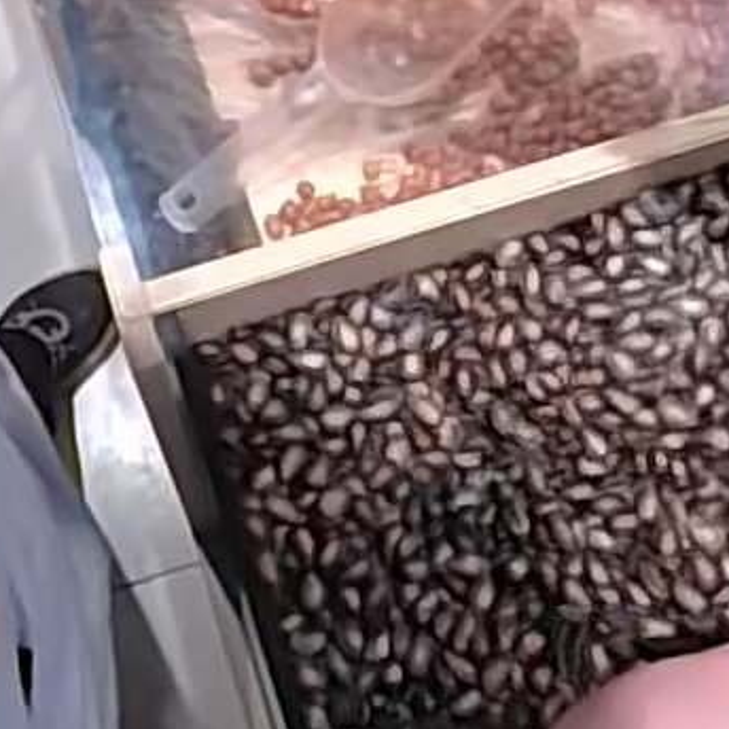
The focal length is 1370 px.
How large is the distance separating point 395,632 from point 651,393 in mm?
156

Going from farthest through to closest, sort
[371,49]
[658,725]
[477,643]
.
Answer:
[371,49]
[477,643]
[658,725]

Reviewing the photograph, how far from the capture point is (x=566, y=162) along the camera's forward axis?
1.955 ft

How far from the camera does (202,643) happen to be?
1.49 m

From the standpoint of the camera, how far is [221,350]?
626 mm

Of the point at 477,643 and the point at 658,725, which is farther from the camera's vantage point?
the point at 477,643

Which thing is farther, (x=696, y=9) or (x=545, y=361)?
(x=696, y=9)

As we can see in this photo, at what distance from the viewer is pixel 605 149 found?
1.956ft

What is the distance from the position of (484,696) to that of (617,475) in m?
0.12

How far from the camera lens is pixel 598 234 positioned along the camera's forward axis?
63.1cm

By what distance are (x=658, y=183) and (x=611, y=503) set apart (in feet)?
0.47

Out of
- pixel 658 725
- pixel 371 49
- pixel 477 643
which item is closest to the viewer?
pixel 658 725

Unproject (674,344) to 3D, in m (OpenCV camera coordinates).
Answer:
(0.137, -0.010, 0.626)

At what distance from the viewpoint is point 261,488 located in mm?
596

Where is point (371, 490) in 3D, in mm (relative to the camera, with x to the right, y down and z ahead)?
(3, 53, 607)

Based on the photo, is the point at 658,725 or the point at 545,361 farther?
the point at 545,361

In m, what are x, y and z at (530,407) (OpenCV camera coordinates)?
(0.074, 0.018, 0.629)

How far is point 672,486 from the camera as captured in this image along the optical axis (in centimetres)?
62.4

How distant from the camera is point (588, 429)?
627mm

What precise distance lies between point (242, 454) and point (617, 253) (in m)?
0.19

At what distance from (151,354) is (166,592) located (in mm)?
960

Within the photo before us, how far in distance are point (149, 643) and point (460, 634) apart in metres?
0.94

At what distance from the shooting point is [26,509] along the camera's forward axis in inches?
19.30
